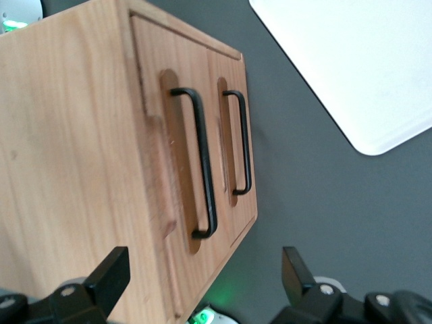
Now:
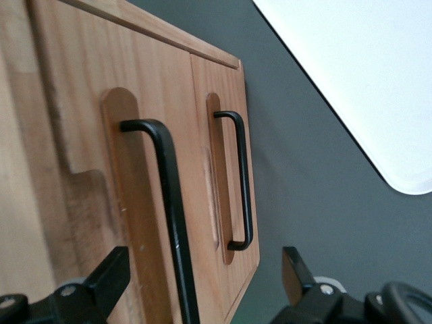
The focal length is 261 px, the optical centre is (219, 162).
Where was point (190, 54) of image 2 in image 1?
[207, 49]
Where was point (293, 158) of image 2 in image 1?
[284, 131]
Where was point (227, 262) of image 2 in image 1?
[232, 204]
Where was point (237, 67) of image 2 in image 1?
[239, 59]
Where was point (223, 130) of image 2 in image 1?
[229, 105]
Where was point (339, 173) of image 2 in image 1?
[318, 141]
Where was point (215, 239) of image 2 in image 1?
[223, 186]
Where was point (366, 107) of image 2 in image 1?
[338, 89]
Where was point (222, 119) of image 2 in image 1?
[228, 96]
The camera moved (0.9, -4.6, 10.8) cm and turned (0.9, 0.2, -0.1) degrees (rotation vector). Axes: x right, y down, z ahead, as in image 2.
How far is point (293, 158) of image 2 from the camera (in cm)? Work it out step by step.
Same point in image 1: (284, 131)
Lens distortion: small
With the camera's turn undone = (284, 131) rotated by (-0.9, -0.2, 0.1) degrees = (283, 135)
Disparity in y = 135 - 158 = -23 px
Pixels from centre = 135 - 162 = -27 px
Depth = (focal length * move down - pixels from centre * move ahead) / disparity = (261 * (-4.6) - (-27) * 10.8) / (-23) = (-1200.6 - (-291.6)) / (-23) = -909 / (-23) = 39.5 cm
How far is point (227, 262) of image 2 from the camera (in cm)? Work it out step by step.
Same point in image 1: (232, 204)
Lens distortion: small
With the camera's turn undone = (232, 204) rotated by (-0.9, -0.2, 0.1) degrees = (231, 208)
Disparity in y = 208 - 262 = -54 px
Pixels from centre = 208 - 162 = 46 px
Depth = (focal length * move down - pixels from centre * move ahead) / disparity = (261 * (-4.6) - 46 * 10.8) / (-54) = (-1200.6 - 496.8) / (-54) = -1697.4 / (-54) = 31.4 cm
